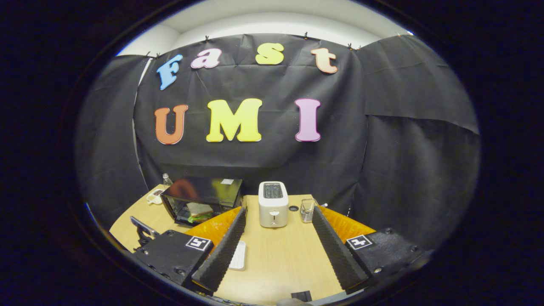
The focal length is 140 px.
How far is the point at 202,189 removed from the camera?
1.608 ft

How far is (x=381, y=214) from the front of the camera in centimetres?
53.7

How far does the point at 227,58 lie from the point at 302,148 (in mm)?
872

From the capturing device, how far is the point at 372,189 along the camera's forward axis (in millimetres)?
666

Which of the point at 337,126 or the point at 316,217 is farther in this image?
the point at 337,126

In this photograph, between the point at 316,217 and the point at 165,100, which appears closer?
the point at 316,217

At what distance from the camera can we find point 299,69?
696mm

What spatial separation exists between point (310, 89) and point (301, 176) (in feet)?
2.063

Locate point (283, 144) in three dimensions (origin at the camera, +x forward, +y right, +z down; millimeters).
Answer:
(802, 59, -78)

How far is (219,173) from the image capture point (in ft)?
2.674

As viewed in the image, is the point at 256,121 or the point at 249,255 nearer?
the point at 249,255

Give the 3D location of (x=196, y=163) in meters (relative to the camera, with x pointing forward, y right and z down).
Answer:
(0.789, -0.501, 0.055)

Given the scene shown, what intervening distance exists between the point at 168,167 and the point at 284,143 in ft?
2.739

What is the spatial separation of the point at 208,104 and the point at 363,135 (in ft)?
3.366

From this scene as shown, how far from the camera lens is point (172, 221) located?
1.478ft

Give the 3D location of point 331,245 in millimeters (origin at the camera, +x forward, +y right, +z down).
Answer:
(77, 45, 78)

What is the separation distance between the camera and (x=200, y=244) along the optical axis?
0.205 ft

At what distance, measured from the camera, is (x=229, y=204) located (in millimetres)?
410

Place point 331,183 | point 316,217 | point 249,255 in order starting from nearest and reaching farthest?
point 316,217, point 249,255, point 331,183

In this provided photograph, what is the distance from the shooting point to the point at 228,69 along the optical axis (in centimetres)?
68.6

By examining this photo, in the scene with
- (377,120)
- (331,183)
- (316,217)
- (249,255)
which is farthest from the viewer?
(331,183)

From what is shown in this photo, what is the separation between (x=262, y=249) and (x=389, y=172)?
74.8cm

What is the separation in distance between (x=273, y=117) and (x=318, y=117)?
0.876ft
